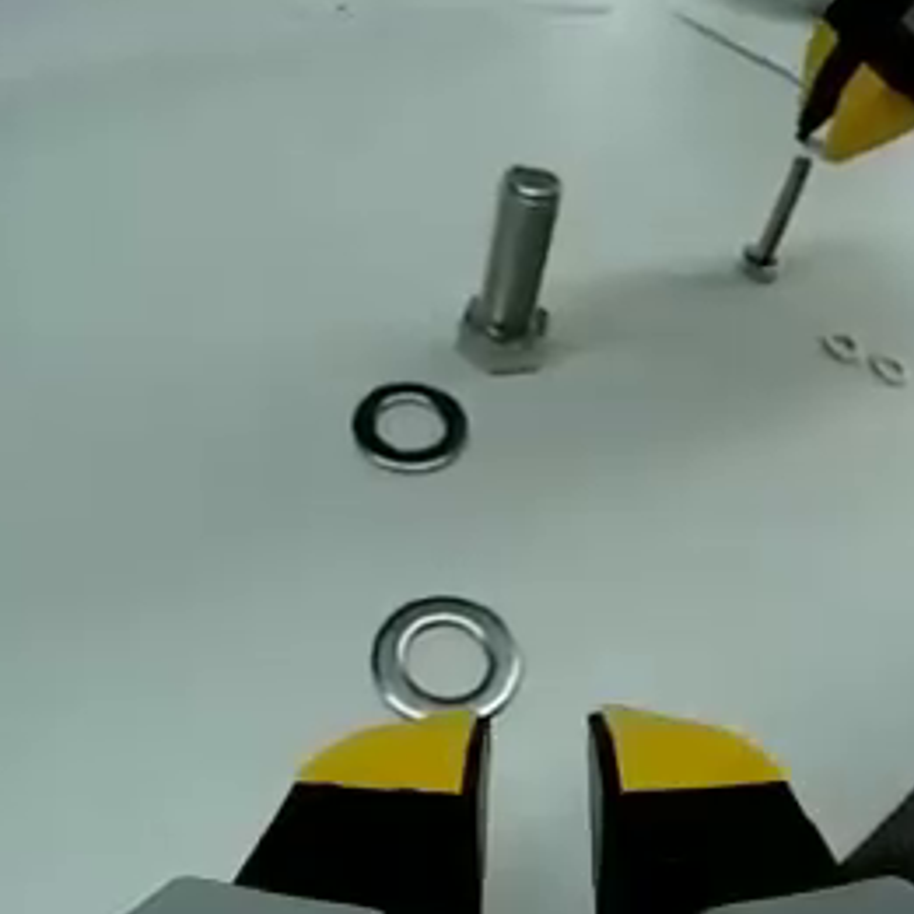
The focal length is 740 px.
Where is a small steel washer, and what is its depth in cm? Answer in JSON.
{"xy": [464, 618], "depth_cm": 18.8}
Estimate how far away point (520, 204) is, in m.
0.22
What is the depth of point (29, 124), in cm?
34.0
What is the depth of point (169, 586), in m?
0.18
